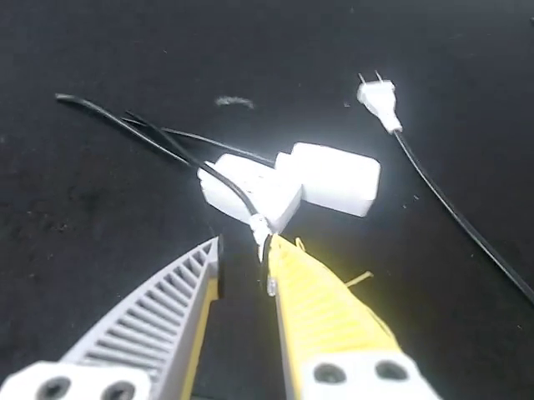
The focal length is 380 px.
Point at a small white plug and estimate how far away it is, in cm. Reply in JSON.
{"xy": [375, 95], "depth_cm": 25.9}
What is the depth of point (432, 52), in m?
0.304
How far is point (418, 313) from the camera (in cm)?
18.1
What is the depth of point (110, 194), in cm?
21.4
